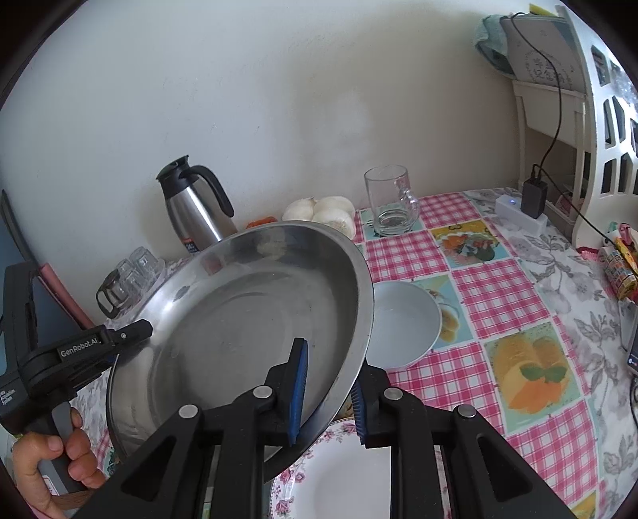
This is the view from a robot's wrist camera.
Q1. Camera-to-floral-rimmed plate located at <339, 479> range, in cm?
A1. ~18.2 cm

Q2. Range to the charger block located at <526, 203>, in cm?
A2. ~31.4 cm

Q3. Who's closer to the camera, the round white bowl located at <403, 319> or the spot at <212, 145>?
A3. the round white bowl located at <403, 319>

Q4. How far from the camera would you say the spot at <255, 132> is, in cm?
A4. ~46.5 cm

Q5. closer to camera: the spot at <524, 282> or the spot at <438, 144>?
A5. the spot at <524, 282>

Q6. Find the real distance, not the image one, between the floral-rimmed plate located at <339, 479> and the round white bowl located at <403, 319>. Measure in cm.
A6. ~19.1 cm

